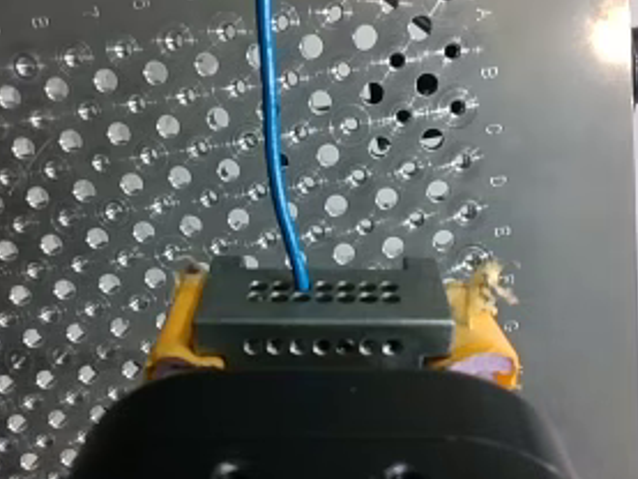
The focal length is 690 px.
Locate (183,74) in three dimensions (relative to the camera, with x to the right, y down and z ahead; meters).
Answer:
(-0.052, -0.063, 0.265)

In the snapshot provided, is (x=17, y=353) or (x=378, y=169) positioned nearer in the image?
(x=378, y=169)

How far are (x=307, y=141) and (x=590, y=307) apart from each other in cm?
13.1

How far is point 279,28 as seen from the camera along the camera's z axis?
0.848 feet

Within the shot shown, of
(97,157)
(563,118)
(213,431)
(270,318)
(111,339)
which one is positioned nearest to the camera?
(213,431)

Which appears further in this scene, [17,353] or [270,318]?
[17,353]

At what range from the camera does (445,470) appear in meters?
0.072

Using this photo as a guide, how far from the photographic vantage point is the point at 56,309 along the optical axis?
298 mm

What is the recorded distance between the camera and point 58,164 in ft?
0.918

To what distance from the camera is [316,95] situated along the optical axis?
0.863 ft

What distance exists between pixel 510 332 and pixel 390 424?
217 millimetres

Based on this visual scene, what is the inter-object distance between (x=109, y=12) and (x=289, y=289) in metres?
0.182

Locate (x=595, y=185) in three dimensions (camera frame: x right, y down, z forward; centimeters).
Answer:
(10.5, -2.1, 26.4)

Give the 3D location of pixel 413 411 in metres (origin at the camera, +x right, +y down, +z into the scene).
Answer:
(0.011, 0.020, 0.081)

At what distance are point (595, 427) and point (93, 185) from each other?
232mm

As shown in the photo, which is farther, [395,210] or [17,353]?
[17,353]

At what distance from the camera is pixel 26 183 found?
283 millimetres

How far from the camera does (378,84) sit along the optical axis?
0.853 ft

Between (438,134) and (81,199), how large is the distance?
14.6cm

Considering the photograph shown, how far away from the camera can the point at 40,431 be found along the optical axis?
316 mm

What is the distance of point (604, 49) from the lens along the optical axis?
25.0cm

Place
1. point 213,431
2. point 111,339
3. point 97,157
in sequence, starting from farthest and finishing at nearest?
point 111,339 > point 97,157 > point 213,431
